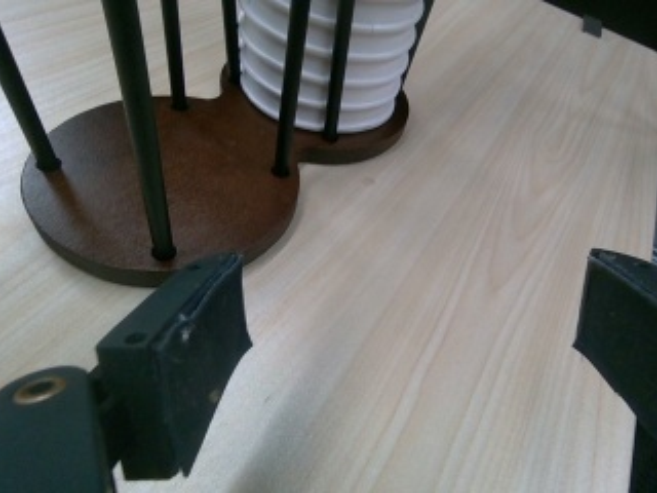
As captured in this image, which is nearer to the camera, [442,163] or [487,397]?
[487,397]

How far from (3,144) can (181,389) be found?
0.19m

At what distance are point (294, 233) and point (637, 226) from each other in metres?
0.20

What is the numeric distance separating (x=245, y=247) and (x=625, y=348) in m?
0.13

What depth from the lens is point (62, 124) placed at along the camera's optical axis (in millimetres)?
203

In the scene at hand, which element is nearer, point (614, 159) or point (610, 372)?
point (610, 372)

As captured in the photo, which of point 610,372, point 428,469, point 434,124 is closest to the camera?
point 610,372

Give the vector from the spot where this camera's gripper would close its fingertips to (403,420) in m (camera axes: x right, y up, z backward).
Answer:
(0.006, -0.054, -0.043)

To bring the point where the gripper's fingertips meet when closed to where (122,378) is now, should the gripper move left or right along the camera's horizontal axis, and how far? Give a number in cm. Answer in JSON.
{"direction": "left", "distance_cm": 5.0}

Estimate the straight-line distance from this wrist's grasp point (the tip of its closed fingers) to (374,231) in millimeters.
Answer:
98

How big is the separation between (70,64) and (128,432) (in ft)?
0.81

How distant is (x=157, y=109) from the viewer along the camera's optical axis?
22.0 centimetres

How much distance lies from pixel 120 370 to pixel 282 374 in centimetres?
9.8

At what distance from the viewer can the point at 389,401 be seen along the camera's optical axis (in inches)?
6.23

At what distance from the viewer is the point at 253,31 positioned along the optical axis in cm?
20.8

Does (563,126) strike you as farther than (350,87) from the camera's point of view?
Yes

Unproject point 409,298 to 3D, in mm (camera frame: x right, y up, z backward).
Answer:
(35, -22, -188)

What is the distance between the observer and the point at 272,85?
0.712 feet

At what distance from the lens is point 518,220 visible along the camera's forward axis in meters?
0.23

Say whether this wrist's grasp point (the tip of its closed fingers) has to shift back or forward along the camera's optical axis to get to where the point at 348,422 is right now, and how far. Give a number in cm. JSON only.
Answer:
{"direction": "forward", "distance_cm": 4.0}

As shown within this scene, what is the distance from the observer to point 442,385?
0.542 feet

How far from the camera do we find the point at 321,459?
0.14 metres

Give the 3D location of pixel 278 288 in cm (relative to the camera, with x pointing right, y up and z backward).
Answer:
(-2.0, -1.7, -18.1)

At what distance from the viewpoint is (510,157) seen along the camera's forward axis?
0.27 meters

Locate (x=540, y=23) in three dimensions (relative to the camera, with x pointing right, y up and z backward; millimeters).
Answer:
(210, 221, -421)

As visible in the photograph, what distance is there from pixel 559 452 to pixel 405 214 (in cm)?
12.1

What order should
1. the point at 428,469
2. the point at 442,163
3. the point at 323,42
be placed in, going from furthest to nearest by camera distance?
the point at 442,163
the point at 323,42
the point at 428,469
